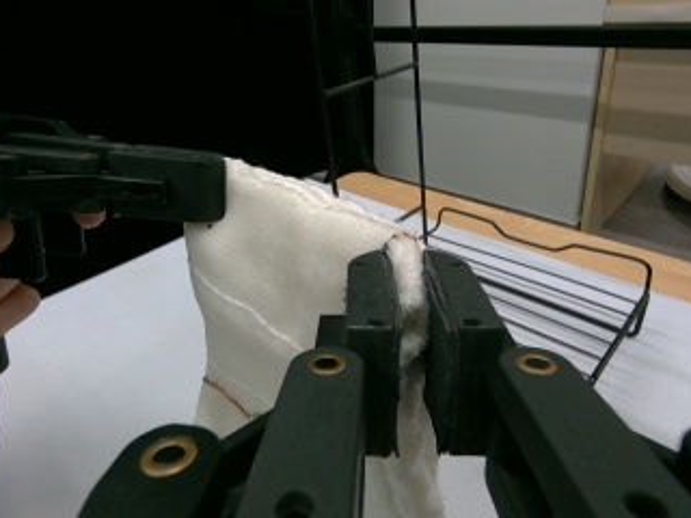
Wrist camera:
What's the depth of the cloth at x=275, y=268 in this frame (m)? Answer: The cloth at x=275, y=268 sits about 0.17 meters away.
Depth estimate for pixel x=115, y=223, please. (Unit: m) Answer: The depth is 1.51 meters.
distance camera pixel x=489, y=175
(Unit: m) Answer: I'd say 1.65 meters.
How far from the camera would you say pixel x=523, y=188 is (m)? Answer: It's roughly 1.57 meters from the lens.
Of pixel x=530, y=173 and pixel x=370, y=363, which is a longer way from the camera? Answer: Pixel x=530, y=173 is further away.
